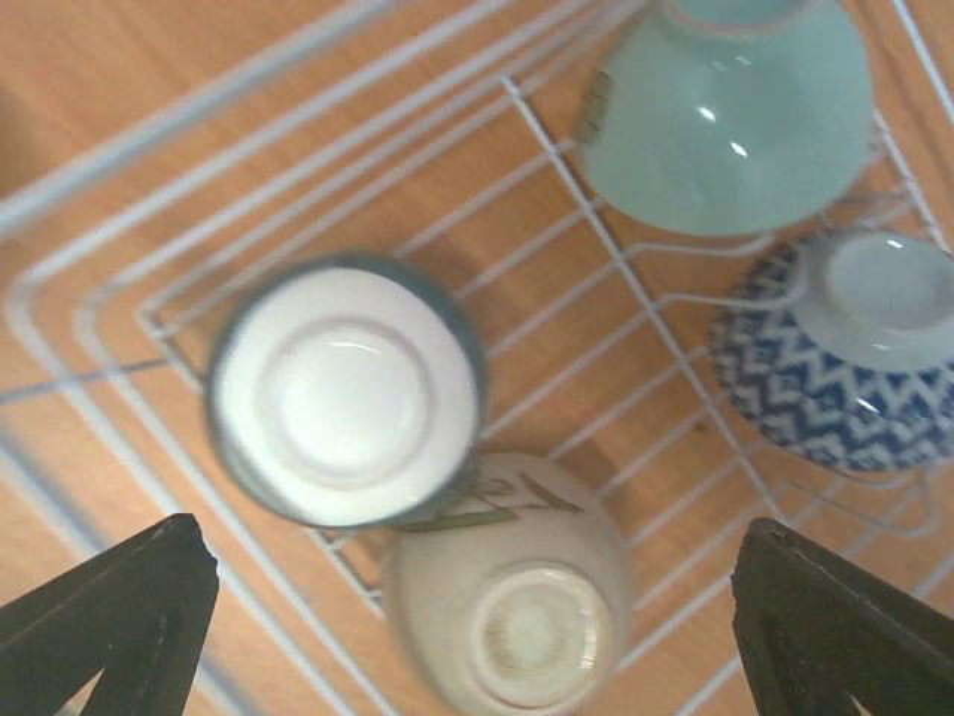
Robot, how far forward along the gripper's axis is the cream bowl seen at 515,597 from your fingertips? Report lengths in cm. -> Around 8.3 cm.
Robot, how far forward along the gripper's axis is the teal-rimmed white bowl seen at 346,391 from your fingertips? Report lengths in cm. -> Around 10.3 cm.
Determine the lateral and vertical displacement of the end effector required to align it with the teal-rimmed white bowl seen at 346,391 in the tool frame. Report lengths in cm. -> Left by 4.4 cm / down by 2.7 cm.
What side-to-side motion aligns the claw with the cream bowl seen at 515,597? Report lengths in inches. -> Right by 0.6 in.
